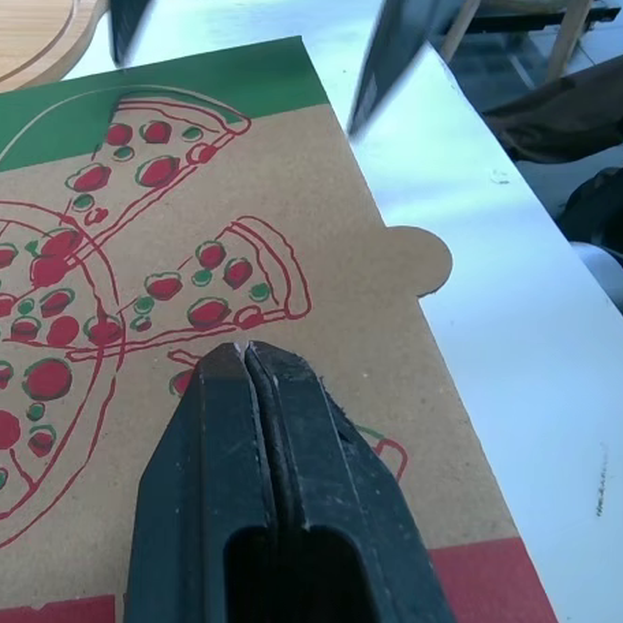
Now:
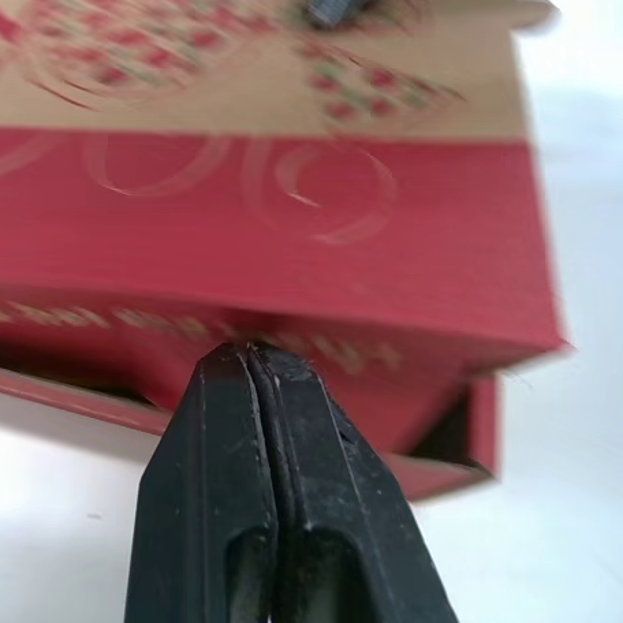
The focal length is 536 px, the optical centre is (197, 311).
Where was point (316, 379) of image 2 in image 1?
on the gripper
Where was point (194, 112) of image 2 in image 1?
[66, 541]
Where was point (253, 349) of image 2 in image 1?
on the gripper
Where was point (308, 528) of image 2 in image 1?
on the gripper
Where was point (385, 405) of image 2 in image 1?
out of view
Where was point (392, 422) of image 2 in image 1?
out of view
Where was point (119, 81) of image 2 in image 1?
out of view
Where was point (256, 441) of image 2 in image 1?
on the gripper
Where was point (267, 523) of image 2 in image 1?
on the gripper
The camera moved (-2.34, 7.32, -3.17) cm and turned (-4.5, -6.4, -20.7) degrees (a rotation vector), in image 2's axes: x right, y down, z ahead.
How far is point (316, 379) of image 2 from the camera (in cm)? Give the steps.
Same point in image 1: it moves with the camera, so can't triangulate
Depth ~ 8.1 cm
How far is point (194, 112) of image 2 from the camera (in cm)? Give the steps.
Same point in image 1: (66, 541)
Lens distortion: small
With the camera's turn undone = (66, 541) rotated by (4.5, 6.4, 20.7) degrees = (68, 441)
Parallax in y = 441 - 112 = 329 px
Pixels from centre = 441 - 311 = 130 px
Depth = (focal length * move down - pixels from centre * move ahead) / parallax = (536 * 7.32 - 130 * (-3.17)) / 329 = (3923.52 - (-412.1)) / 329 = 4335.62 / 329 = 13.2 cm
